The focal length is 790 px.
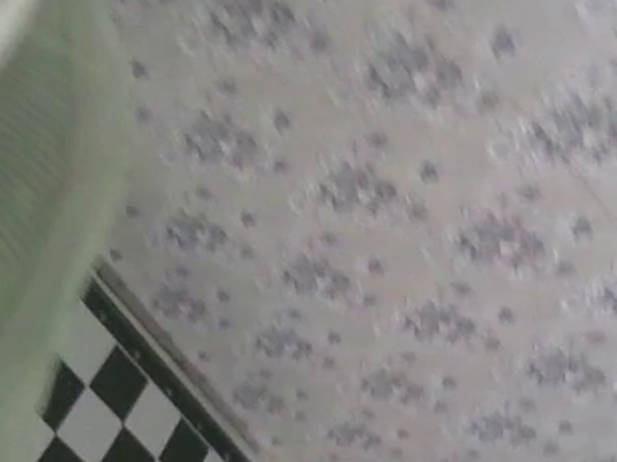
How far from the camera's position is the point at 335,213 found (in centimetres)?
48.4

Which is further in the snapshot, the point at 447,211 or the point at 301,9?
the point at 447,211

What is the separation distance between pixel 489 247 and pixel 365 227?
0.07 metres

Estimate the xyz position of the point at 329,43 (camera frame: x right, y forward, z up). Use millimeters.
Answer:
(10, 408, 93)

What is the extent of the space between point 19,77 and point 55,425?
0.30 meters

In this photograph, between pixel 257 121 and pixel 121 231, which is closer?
pixel 257 121

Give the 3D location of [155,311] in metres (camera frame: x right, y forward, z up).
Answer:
(-0.122, 0.617, -0.064)

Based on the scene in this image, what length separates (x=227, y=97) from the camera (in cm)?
45.2

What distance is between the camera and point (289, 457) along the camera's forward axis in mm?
704

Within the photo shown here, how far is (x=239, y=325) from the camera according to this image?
594mm

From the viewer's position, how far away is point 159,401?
555mm

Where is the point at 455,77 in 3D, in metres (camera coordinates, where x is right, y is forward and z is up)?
(0.071, 0.398, 0.074)

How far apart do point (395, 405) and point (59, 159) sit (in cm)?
42.4

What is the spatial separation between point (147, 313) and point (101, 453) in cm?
14.0

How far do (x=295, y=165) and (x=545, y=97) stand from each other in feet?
0.48

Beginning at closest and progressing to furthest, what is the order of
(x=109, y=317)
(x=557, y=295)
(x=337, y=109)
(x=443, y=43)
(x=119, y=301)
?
(x=443, y=43), (x=337, y=109), (x=557, y=295), (x=109, y=317), (x=119, y=301)

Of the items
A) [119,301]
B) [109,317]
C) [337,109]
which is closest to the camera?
[337,109]

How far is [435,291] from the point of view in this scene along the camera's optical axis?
1.641 ft

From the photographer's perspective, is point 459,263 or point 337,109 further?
point 459,263

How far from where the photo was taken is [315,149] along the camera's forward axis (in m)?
0.46

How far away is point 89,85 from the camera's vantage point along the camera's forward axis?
23.3cm

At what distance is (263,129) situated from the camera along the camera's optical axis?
45.9 cm

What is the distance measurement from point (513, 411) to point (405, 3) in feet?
1.01
